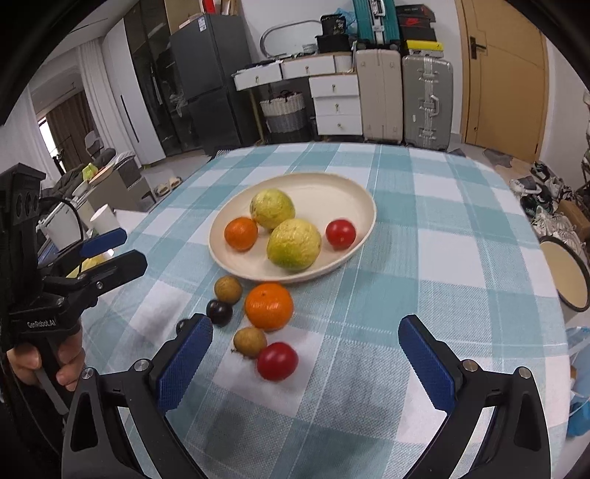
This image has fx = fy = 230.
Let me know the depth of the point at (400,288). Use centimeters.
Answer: 19.3 centimetres
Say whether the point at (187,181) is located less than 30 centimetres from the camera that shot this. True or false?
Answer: false
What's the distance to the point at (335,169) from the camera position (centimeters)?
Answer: 37.2 centimetres
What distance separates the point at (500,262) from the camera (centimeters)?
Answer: 18.4 centimetres
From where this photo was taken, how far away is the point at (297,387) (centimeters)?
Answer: 14.9 centimetres
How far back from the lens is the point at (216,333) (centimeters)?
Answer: 19.1 centimetres
